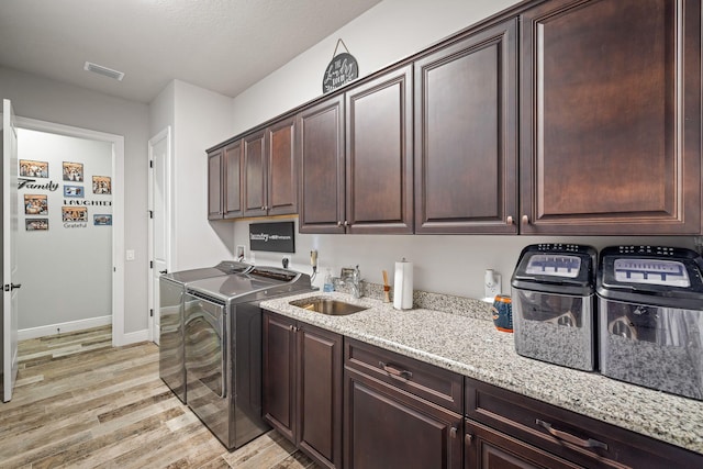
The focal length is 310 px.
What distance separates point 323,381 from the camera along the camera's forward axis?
1.68m

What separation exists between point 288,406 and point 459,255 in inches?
54.2

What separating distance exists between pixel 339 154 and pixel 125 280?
331cm

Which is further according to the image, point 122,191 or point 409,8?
point 122,191

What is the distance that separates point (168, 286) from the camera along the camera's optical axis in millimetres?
2738

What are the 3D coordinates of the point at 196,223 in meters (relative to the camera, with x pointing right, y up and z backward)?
(-1.70, 0.12, -3.43)

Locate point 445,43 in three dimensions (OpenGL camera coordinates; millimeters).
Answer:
(446, 908, -1490)

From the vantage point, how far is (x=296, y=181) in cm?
233

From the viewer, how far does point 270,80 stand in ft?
10.6

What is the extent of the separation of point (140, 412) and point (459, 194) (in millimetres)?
2781

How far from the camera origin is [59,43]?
104 inches

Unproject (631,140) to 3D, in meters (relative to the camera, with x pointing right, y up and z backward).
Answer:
(0.90, 0.30, -1.01)

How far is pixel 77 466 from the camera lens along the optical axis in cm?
185

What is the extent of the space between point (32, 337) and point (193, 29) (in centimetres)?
428

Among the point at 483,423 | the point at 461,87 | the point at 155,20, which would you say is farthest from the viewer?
the point at 155,20

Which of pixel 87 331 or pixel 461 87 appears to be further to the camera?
pixel 87 331

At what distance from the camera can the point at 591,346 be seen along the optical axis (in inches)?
41.0

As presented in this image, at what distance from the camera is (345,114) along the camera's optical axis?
76.7 inches

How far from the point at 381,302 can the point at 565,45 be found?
5.26ft

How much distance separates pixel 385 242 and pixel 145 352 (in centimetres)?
317

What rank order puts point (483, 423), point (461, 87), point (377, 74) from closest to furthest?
point (483, 423), point (461, 87), point (377, 74)

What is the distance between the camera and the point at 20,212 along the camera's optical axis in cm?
381
